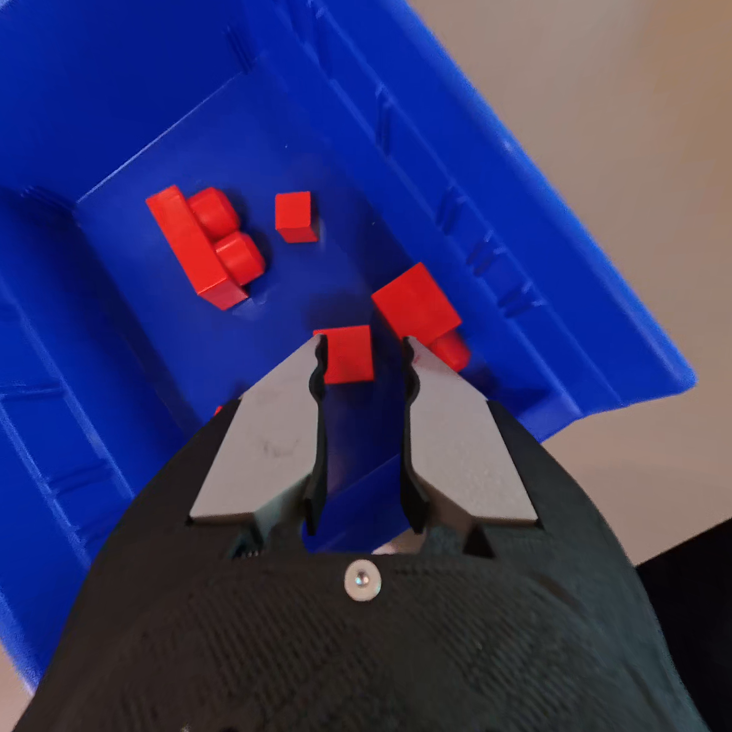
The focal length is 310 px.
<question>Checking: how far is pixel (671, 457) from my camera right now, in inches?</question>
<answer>6.9in.</answer>
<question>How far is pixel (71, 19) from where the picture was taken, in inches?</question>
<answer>5.7in.</answer>
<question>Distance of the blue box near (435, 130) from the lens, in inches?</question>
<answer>4.2in.</answer>
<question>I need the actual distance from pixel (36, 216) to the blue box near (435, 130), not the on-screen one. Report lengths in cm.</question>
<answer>25.2cm.</answer>
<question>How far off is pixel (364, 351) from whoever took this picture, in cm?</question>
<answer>16.1cm.</answer>
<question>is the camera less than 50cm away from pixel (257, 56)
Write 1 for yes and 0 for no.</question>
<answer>1</answer>
